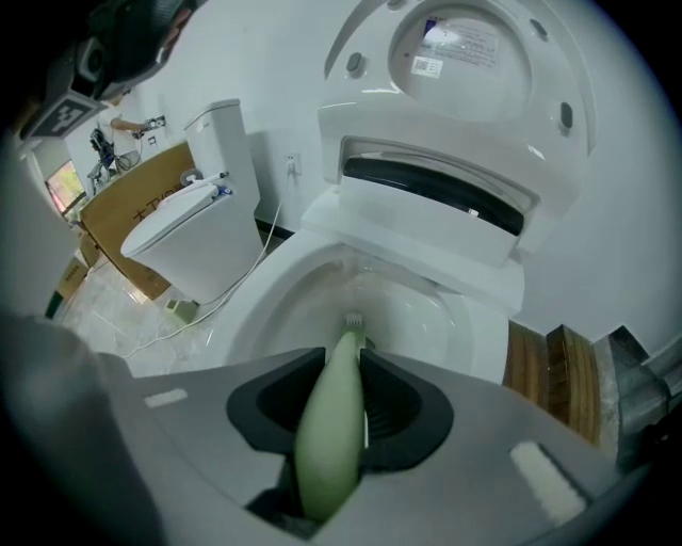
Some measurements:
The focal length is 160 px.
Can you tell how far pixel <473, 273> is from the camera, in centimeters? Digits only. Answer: 19.6
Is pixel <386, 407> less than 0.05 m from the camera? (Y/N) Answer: N
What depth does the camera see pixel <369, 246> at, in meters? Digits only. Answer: 0.253
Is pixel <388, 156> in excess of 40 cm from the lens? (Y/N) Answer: N
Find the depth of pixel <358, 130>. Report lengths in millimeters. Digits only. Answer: 191
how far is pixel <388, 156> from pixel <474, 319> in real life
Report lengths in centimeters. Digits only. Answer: 27.3
